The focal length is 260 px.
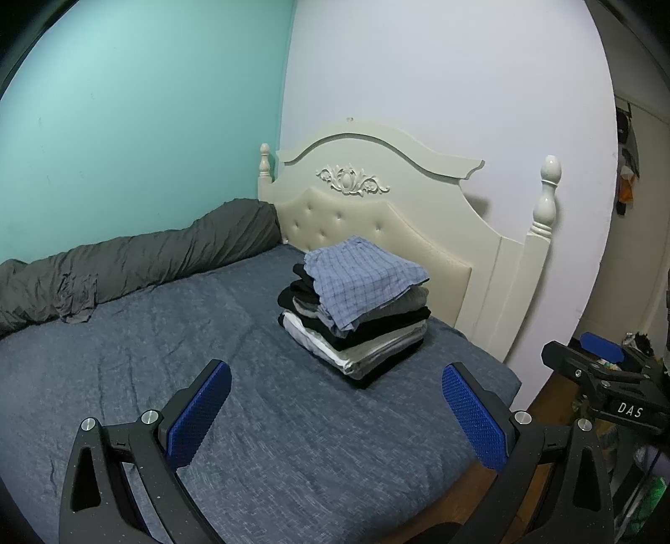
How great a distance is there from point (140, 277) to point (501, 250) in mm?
1217

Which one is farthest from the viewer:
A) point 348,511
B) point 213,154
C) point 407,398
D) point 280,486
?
point 213,154

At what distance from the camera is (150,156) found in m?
0.867

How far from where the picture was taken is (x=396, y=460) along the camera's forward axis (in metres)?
0.366

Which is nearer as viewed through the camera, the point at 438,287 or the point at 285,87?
the point at 438,287

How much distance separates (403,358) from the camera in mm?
602

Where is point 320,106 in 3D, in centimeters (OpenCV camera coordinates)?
(-7.8, -83.9, 98.2)

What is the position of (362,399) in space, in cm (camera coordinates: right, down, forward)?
(5.2, 22.5, 50.2)

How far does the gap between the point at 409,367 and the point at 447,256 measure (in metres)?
0.314

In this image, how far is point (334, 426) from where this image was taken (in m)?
0.444

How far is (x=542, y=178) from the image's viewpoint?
0.419 m

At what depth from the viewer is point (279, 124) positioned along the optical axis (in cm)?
123.7

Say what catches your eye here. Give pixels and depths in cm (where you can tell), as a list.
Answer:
- blue bed sheet (187,335): 67.1 cm
- rolled grey duvet (138,267): 81.9 cm
- teal wall (146,105)
- cream headboard (418,201): 69.1 cm
- blue checked garment (365,280): 45.0 cm

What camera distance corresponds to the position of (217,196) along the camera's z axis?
3.930ft

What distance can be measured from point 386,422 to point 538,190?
0.669 metres

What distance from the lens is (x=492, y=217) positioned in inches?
24.51

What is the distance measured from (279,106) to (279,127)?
0.137 m

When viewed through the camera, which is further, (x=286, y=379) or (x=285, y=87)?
(x=285, y=87)
